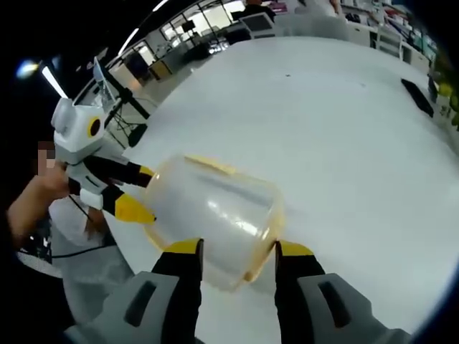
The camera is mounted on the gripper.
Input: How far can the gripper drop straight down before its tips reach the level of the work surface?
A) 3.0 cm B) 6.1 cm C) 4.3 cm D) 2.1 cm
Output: B
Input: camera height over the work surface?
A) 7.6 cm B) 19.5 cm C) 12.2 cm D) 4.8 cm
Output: B
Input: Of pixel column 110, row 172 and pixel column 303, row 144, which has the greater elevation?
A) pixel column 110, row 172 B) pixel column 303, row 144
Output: A
